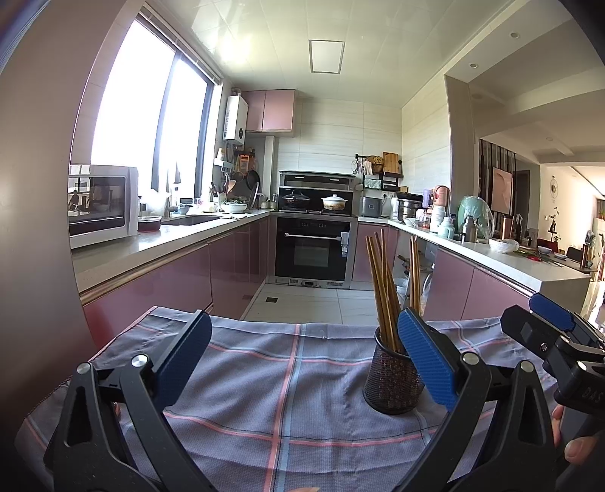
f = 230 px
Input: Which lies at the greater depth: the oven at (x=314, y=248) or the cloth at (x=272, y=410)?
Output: The oven is farther.
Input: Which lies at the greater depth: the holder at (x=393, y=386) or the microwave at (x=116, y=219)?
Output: The microwave is farther.
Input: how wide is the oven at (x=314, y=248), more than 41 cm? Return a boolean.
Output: True
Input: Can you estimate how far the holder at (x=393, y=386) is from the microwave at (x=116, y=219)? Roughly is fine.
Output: That's roughly 84 cm.
